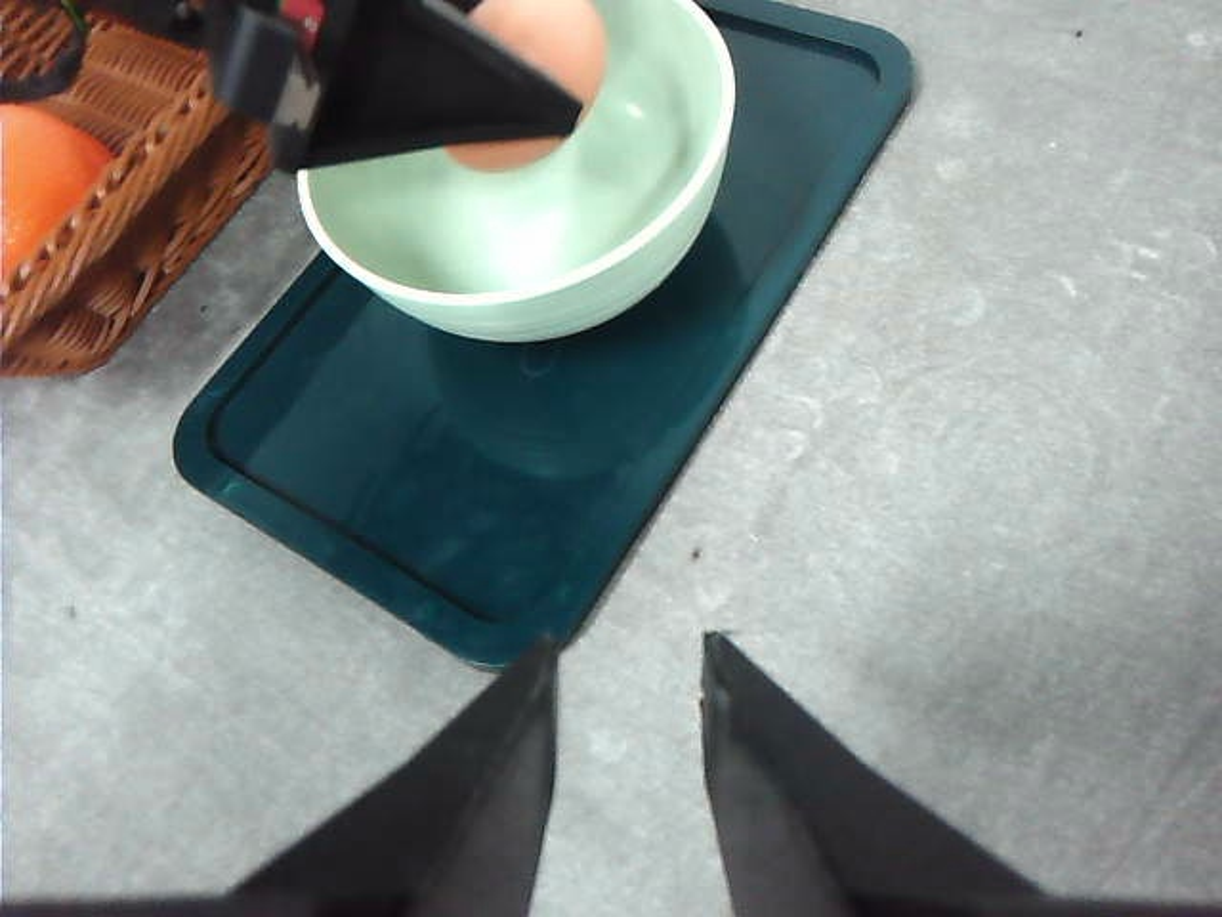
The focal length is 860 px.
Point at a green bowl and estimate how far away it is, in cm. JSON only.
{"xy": [556, 247], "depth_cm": 30.0}
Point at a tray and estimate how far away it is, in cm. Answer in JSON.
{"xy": [571, 478], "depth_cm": 26.8}
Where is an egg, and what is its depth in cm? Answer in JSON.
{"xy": [545, 56], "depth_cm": 23.2}
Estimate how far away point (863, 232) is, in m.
0.293
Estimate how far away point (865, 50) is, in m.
0.317
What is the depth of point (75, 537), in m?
0.295
